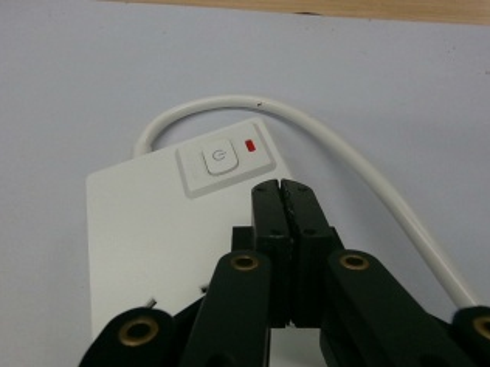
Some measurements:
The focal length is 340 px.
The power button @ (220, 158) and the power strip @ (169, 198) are 0.027 metres apart.
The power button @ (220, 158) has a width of 0.013 metres.
